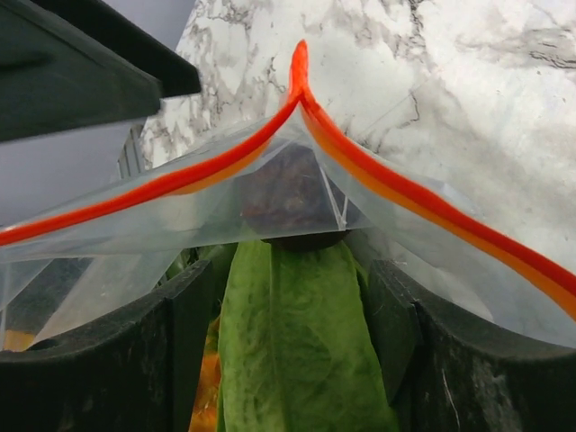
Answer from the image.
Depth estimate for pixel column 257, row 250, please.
~16.2 cm
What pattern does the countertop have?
It has a marble-like pattern of grey and brownish veins on white.
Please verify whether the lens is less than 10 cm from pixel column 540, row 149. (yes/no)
No
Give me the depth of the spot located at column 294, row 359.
~12.9 cm
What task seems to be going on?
Putting things into a clear plastic bag
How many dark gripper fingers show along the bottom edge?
Two
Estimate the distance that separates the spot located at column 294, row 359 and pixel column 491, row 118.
~11.9 cm
